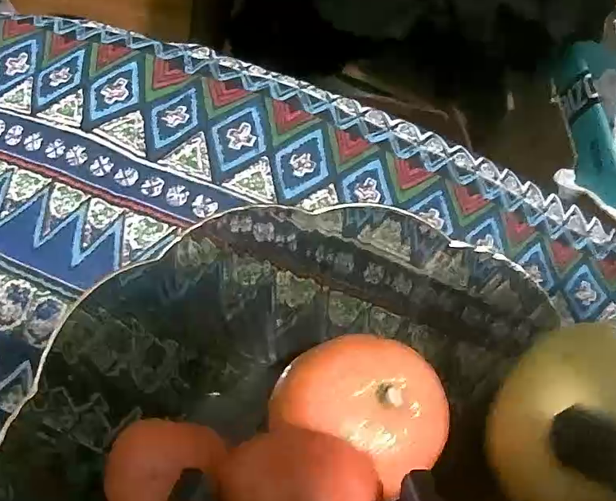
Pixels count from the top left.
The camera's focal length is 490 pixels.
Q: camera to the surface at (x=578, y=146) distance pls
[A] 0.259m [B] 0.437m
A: B
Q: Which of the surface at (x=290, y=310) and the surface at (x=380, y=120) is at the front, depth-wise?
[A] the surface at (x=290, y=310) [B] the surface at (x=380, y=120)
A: A
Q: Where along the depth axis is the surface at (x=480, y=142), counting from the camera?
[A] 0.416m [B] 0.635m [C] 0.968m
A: B
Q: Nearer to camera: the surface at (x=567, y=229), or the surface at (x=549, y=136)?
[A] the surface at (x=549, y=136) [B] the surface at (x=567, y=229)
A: B
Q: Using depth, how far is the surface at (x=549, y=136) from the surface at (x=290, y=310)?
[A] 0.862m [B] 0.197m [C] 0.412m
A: C
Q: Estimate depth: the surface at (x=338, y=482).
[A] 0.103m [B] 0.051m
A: A
